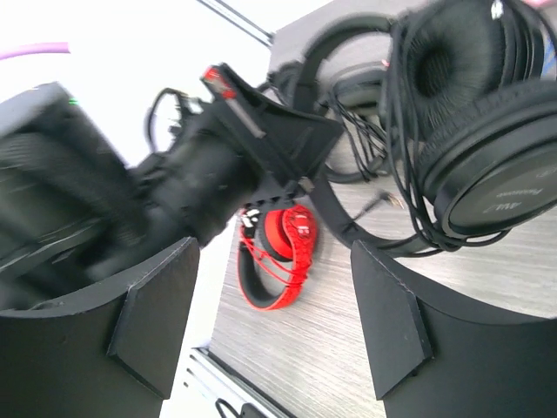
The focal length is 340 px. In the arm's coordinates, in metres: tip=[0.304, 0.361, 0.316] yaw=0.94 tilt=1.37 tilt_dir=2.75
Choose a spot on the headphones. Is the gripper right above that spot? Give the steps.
Headphones: pixel (287, 231)
Going straight down, the gripper lands at: (507, 302)
Error right in the image ≈ -0.227 m
Error up in the image ≈ 0.112 m
Image right, in the arm's axes = (cos(yaw), sin(yaw)) = (cos(0.94), sin(0.94)) = (0.590, 0.808)
Image up, in the arm's axes = (-sin(yaw), cos(yaw)) = (-0.808, 0.590)
Move = error right × image right + error up × image up = -0.227 × (0.590, 0.808) + 0.112 × (-0.808, 0.590) = (-0.224, -0.117) m
Target = tip + move = (0.304, 0.361) + (-0.224, -0.117) = (0.080, 0.244) m
Length of the move = √((-0.224)² + (-0.117)²) = 0.253 m
Lined up (within 0.02 m)? 0.253 ≥ 0.02, so no
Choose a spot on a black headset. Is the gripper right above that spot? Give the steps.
Black headset: pixel (484, 167)
Going straight down, the gripper lands at: (507, 302)
Error right in the image ≈ 0.079 m (as if seen from straight overhead; perspective puts the point's pixel left of the landing spot)
Error up in the image ≈ 0.021 m
Image right, in the arm's axes = (cos(yaw), sin(yaw)) = (cos(0.94), sin(0.94)) = (0.590, 0.808)
Image up, in the arm's axes = (-sin(yaw), cos(yaw)) = (-0.808, 0.590)
Move = error right × image right + error up × image up = 0.079 × (0.590, 0.808) + 0.021 × (-0.808, 0.590) = (0.030, 0.076) m
Target = tip + move = (0.304, 0.361) + (0.030, 0.076) = (0.334, 0.437) m
Length of the move = √(0.030² + 0.076²) = 0.082 m
Lined up (within 0.02 m)? 0.082 ≥ 0.02, so no
